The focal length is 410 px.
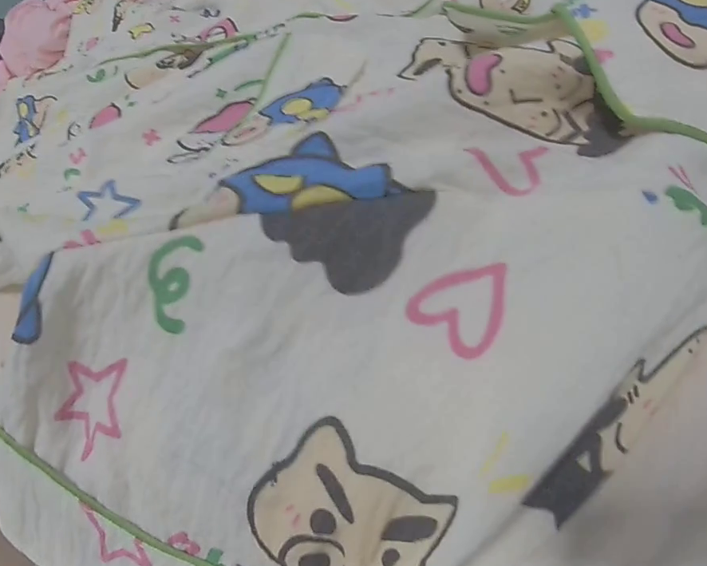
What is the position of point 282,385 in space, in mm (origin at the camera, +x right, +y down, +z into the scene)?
(-15, 21, 86)

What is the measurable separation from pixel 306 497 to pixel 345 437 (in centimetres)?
1.5

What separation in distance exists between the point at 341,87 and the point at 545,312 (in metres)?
0.13

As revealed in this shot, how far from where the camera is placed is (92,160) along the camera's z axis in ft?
0.57

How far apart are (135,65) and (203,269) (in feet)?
0.75

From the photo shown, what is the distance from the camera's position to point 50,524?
8.3 centimetres

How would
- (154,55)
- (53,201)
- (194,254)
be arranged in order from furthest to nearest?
(154,55), (53,201), (194,254)

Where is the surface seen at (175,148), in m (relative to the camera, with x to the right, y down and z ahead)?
(-0.068, -0.055, 0.158)

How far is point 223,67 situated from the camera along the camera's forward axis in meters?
0.19

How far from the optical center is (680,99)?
88 millimetres

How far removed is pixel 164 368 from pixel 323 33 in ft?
0.59

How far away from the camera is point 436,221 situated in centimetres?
9.0

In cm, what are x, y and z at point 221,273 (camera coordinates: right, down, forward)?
(-2.9, -0.3, 9.2)

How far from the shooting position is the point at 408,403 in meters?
0.08

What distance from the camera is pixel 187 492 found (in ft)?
0.27

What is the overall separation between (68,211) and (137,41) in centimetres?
17.8

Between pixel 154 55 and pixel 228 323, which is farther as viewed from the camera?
pixel 154 55

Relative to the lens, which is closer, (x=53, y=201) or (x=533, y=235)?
(x=533, y=235)

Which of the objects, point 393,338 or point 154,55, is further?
point 154,55

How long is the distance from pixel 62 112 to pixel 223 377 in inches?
9.84

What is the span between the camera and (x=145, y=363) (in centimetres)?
9.0

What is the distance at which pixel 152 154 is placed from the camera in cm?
15.9

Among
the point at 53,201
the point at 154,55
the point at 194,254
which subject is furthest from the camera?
the point at 154,55
